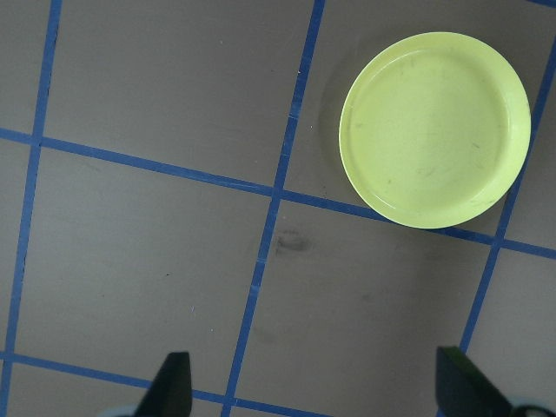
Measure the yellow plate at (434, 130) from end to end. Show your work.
True size ≈ 18.6 cm
Edges: (434, 32), (434, 228)
Size in the image = 228 − 32 = 196 px
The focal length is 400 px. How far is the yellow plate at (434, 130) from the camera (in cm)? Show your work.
Depth = focal length × true size ÷ size in the image = 400 × 18.6 ÷ 196 = 38.0 cm
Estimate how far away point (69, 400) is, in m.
0.45
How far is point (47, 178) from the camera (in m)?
0.40
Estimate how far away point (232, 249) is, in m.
0.42
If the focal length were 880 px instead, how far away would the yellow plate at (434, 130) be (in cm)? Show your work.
Depth = focal length × true size ÷ size in the image = 880 × 18.6 ÷ 196 = 83.5 cm
